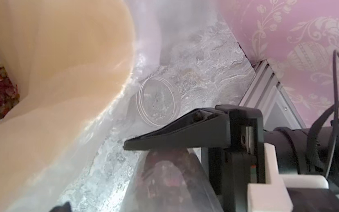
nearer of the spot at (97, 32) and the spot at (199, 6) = The spot at (97, 32).
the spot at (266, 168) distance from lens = 0.190 m.
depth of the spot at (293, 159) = 0.235 m.
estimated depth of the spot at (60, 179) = 0.138 m.
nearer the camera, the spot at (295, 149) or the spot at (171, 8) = The spot at (295, 149).
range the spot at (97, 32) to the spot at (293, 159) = 0.183 m.
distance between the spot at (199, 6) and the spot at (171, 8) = 0.088 m.
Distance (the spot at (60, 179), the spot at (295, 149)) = 0.186 m.
